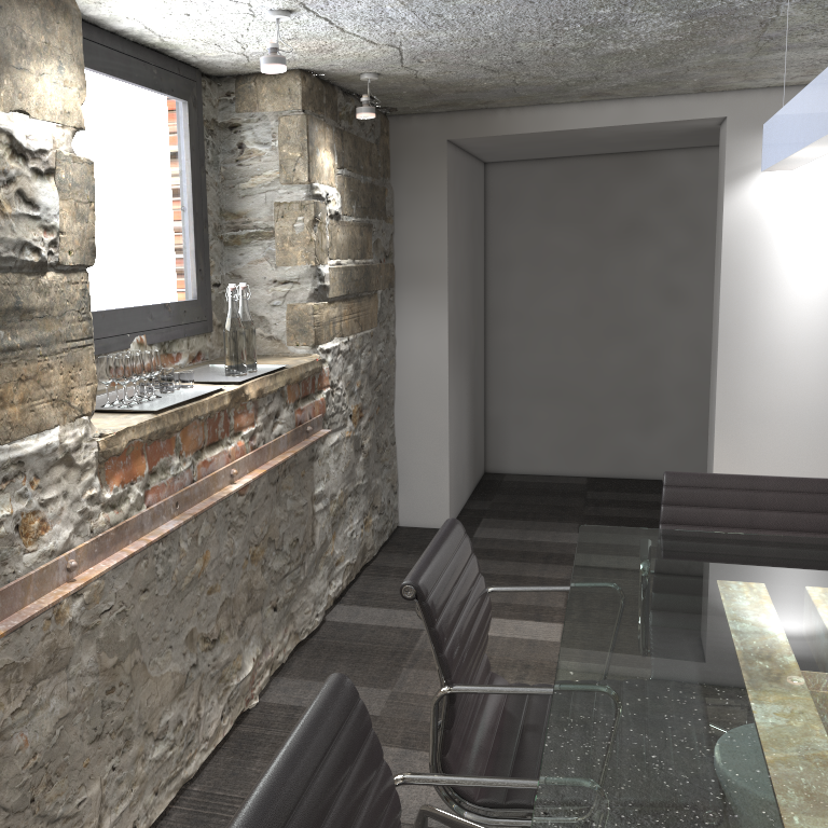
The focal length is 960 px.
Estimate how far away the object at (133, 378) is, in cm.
258.0
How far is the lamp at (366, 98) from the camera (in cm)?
372.9
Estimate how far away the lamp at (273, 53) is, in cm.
275.0
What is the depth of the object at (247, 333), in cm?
322.6
